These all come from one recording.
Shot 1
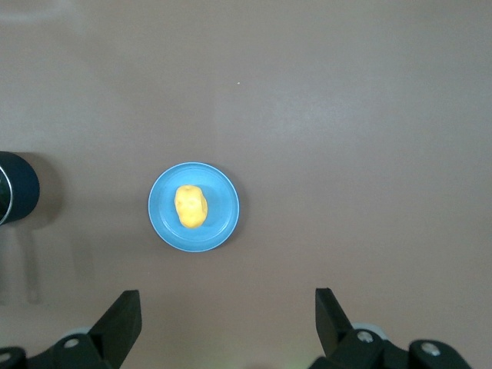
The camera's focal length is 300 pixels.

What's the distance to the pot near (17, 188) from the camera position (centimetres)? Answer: 59.7 cm.
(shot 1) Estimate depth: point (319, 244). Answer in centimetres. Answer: The depth is 66.6 cm.
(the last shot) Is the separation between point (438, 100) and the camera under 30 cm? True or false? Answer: False
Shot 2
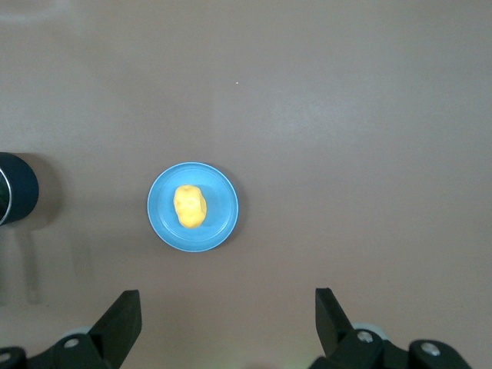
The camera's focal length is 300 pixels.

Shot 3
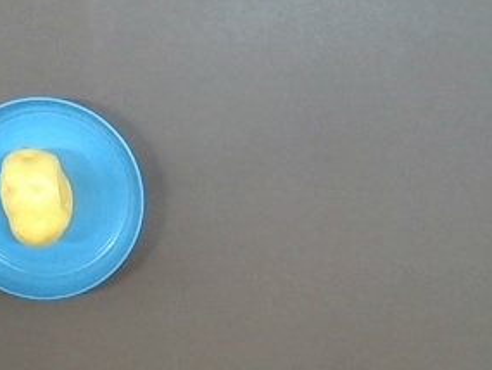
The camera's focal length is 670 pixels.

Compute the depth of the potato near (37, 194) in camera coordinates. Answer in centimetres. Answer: The potato near (37, 194) sits about 58.8 cm away.
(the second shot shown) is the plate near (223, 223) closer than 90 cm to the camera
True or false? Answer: True
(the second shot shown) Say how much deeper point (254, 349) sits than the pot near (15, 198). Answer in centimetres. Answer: It's 10.4 cm farther away.
